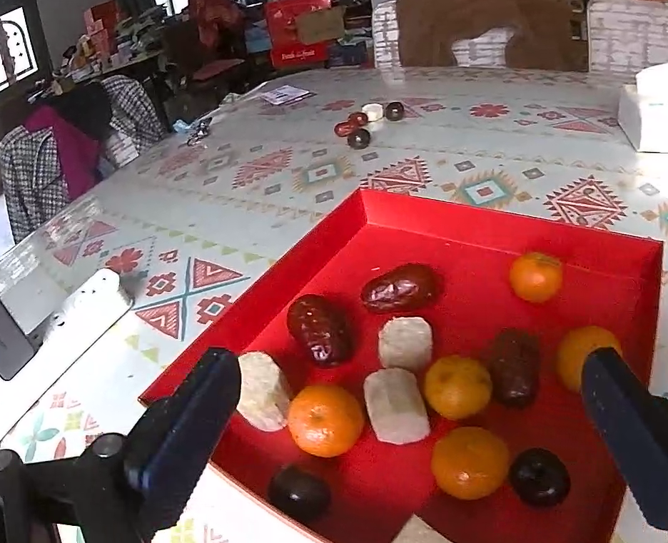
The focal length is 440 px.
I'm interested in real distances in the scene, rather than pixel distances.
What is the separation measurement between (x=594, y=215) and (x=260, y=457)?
300 mm

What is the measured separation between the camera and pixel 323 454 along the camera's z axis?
0.649 feet

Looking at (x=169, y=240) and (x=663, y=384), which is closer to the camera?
(x=663, y=384)

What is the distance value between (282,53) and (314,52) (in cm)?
23.7

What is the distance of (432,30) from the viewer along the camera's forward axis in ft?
2.834

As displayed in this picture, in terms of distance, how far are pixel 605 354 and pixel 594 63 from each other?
91.1cm

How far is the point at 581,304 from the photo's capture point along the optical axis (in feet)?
0.786

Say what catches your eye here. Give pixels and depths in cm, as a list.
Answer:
- white power strip (49,359): 29.7 cm
- red tray (636,308): 22.4 cm

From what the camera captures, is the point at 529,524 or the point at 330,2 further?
the point at 330,2

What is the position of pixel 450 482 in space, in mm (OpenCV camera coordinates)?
(45, 89, 164)

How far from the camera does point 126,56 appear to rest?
3162 millimetres

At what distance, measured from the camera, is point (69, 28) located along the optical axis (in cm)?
376.8

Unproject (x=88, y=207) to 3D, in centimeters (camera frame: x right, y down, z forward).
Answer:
(-37.0, -8.3, 57.6)

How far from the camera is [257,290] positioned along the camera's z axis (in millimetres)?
282

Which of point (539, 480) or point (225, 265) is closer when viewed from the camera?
point (539, 480)

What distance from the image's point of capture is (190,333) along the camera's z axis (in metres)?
0.314

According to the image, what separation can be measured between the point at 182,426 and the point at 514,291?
23.3cm

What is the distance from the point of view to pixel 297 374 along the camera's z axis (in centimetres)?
25.7
